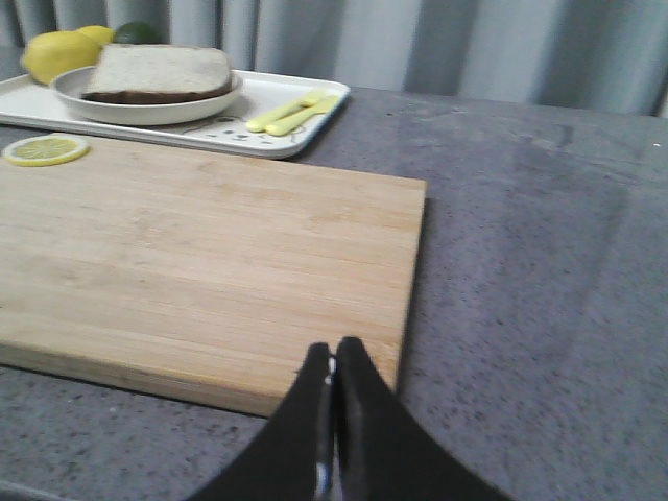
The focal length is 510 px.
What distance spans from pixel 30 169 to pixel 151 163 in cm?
8.4

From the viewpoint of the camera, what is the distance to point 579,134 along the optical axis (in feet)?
1.897

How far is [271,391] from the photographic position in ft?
0.686

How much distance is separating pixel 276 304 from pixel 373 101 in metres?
0.455

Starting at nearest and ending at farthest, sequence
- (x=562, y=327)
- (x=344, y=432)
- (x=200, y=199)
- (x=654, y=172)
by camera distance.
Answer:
(x=344, y=432) < (x=562, y=327) < (x=200, y=199) < (x=654, y=172)

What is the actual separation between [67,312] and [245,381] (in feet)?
0.320

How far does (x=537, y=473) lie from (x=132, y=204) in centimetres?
27.8

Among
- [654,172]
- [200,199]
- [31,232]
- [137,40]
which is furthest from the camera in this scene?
[137,40]

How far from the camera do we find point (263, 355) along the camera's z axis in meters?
0.226

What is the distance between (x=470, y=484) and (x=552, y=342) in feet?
0.752

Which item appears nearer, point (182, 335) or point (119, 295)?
point (182, 335)

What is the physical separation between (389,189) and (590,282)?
147 millimetres

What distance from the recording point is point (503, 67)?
2.299 ft

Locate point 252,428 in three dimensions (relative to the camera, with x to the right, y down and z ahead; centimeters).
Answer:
(-3.2, 7.8, 21.2)

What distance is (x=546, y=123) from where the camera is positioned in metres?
0.607

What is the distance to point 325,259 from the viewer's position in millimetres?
294

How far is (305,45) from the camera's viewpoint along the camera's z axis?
75.3 centimetres

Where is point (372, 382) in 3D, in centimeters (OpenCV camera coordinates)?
(0.7, 2.6, 9.2)

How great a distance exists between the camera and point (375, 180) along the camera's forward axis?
39.8 cm

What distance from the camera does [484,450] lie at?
20.9 centimetres

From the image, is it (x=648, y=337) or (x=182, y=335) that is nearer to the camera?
(x=182, y=335)

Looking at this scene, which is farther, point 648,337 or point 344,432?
point 648,337

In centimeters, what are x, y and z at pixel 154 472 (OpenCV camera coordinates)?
(-6.5, 8.7, 19.3)
